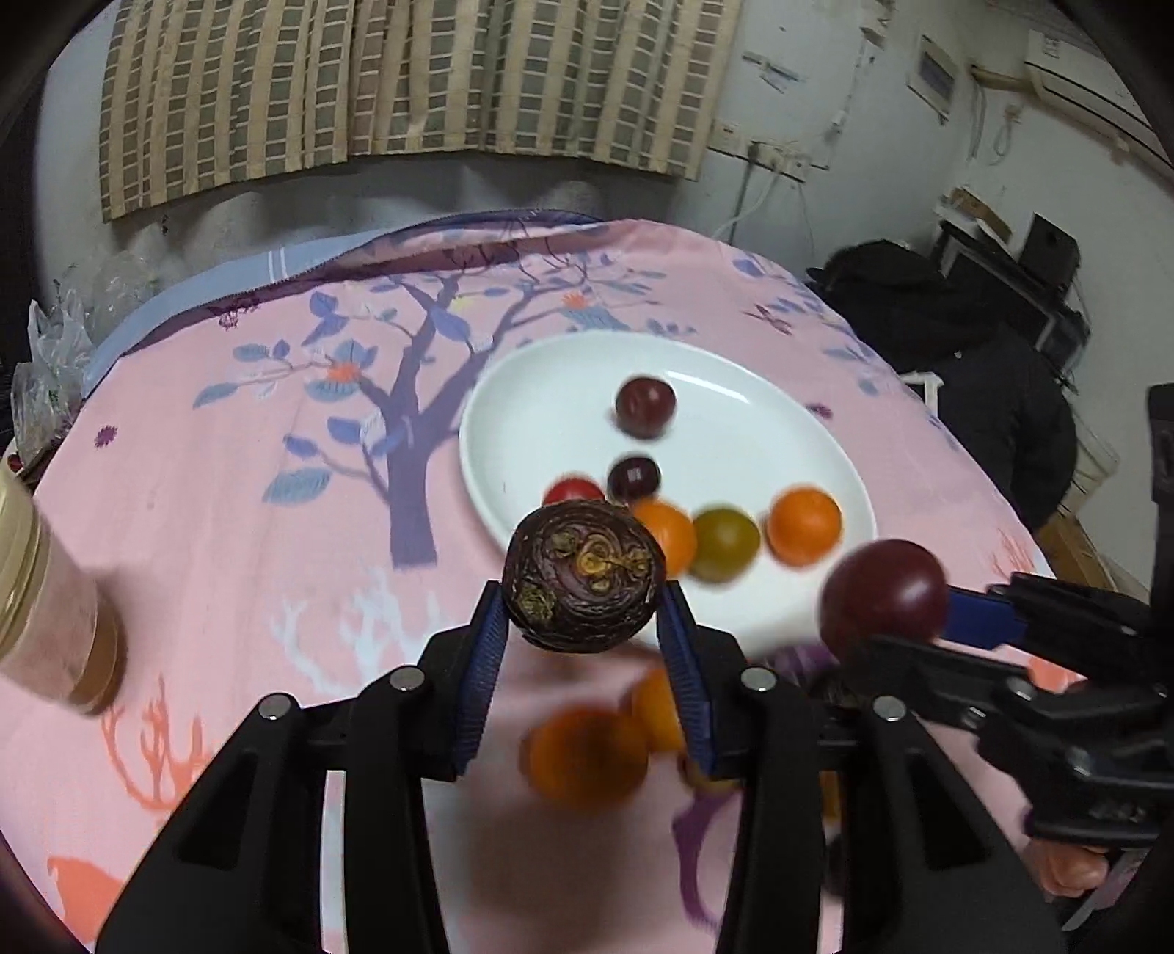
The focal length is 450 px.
If the wall socket stays put, does the dark ridged fruit seen at (x=585, y=574) need a nudge closer to the camera or farther from the camera to meet it?
Options: farther | closer
farther
Check this for me: is the dark ridged fruit seen at (x=585, y=574) narrower than 3 in?
Options: No | Yes
Yes
Down or up in the picture: which way must the dark ridged fruit seen at (x=585, y=574) go to end up at the wall socket?
Options: up | down
up
Which side of the image would the wall socket move toward on its way to the dark ridged fruit seen at (x=585, y=574), the left or the right?
Options: left | right
left
